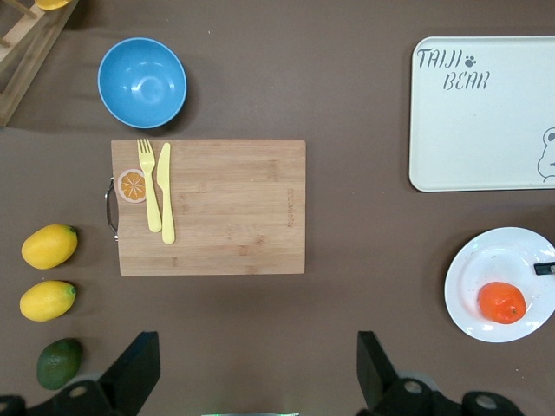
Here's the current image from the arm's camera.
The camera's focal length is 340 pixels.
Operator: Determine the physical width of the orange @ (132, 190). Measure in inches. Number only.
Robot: 1.9
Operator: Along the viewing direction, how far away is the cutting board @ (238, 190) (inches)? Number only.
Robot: 22.9
